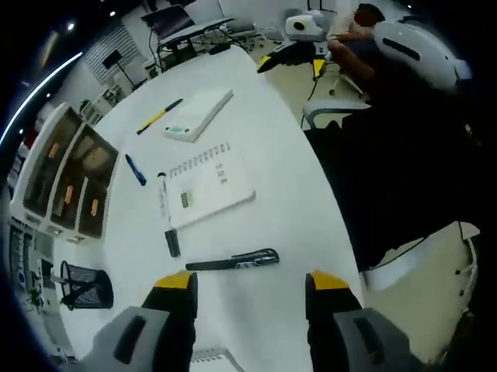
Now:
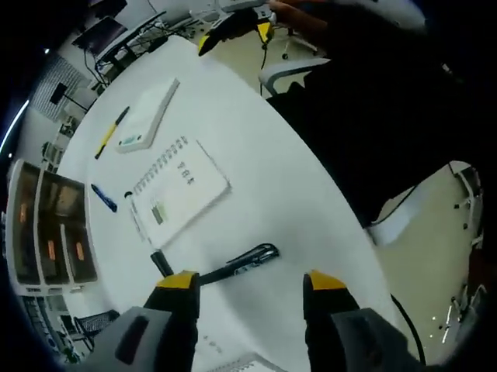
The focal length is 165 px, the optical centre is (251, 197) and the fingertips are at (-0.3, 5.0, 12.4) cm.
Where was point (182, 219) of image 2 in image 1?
[206, 210]
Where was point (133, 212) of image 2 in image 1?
[162, 191]
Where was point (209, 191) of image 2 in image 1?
[236, 194]
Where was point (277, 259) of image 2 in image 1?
[276, 264]
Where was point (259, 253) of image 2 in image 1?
[262, 255]
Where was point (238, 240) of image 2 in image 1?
[248, 240]
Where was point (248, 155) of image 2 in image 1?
[277, 175]
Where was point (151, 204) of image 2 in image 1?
[181, 189]
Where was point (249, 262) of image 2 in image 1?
[252, 260]
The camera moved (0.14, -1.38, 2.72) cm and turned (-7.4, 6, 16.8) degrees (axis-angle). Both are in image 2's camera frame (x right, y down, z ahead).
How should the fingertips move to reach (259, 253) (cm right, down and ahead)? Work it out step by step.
Same point in image 1: (262, 255)
Lens distortion: small
With the camera's turn undone = (262, 255) rotated by (7.4, -6, -16.8) degrees = (257, 229)
Shift in y = 229 - 253 = -24 px
Pixels from centre = 229 - 197 = 32 px
Depth = (focal length · move down - pixels from centre · move ahead) / shift = (165 · (-1.38) - 32 · 2.72) / (-24) = (-227.7 - 87.04) / (-24) = -314.74 / (-24) = 13.1 cm
Right of the camera ≈ 0.7 cm
Down from the camera ≈ 4.6 cm
Offset = (right, down, depth) - fingertips = (0.7, 4.6, 13.1) - (-0.3, 5.0, 12.4) = (1.0, -0.4, 0.7) cm
Between the fingers? maybe
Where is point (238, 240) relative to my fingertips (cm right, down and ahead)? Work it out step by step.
Same point in image 1: (248, 240)
Lens distortion: small
With the camera's turn undone = (248, 240) rotated by (7.4, -6, -16.8) degrees = (240, 220)
Shift in y = 220 - 240 = -20 px
Pixels from centre = 220 - 197 = 23 px
Depth = (focal length · move down - pixels from centre · move ahead) / shift = (165 · (-1.38) - 23 · 2.72) / (-20) = (-227.7 - 62.56) / (-20) = -290.26 / (-20) = 14.5 cm
Right of the camera = (x - centre x) · depth / focal length = (238 - 251) · 14.5 / 165 = -1.1 cm
Down from the camera = (y - centre y) · depth / focal length = (240 - 197) · 14.5 / 165 = 3.8 cm
Offset = (right, down, depth) - fingertips = (-1.1, 3.8, 14.5) - (-0.3, 5.0, 12.4) = (-0.8, -1.2, 2.1) cm
Between the fingers? no
